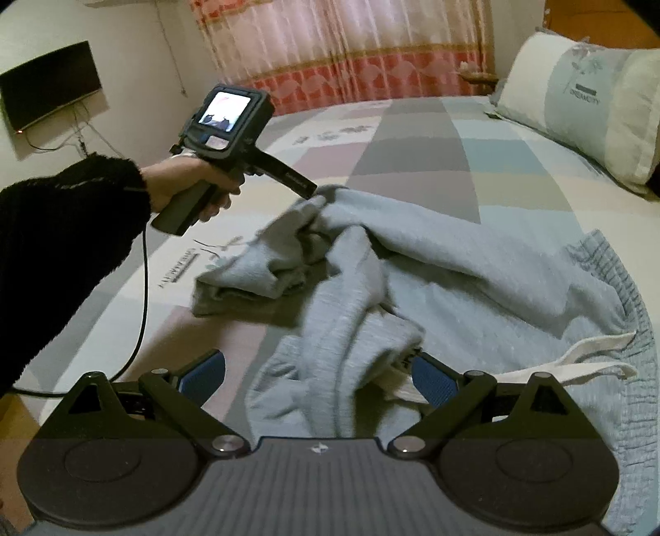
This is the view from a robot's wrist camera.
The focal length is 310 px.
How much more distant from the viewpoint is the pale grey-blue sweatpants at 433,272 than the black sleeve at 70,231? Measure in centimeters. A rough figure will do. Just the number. 11
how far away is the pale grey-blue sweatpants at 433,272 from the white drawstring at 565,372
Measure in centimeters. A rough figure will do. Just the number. 17
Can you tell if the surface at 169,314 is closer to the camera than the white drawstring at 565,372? Nope.
